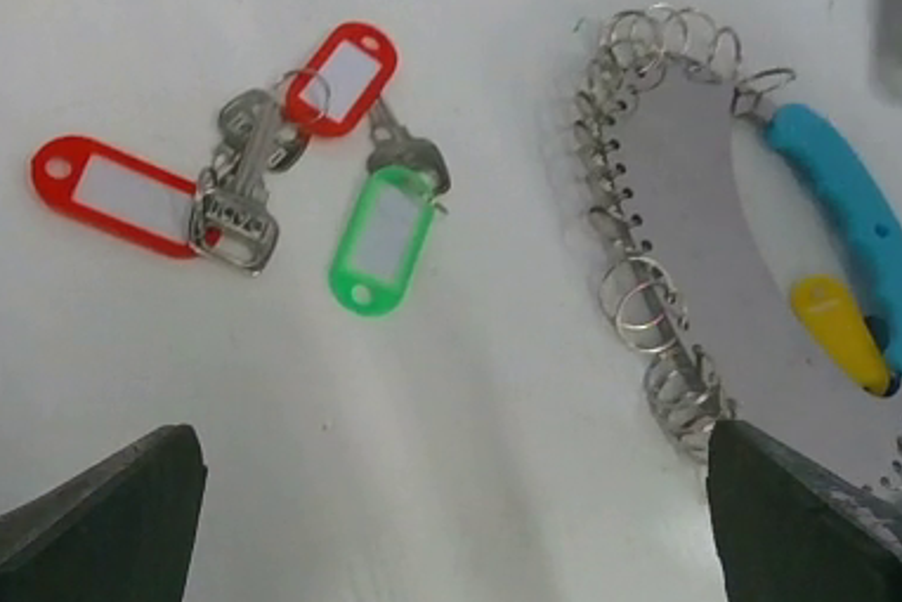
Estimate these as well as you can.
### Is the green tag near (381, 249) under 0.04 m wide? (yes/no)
Yes.

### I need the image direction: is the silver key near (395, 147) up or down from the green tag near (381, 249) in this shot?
Up.

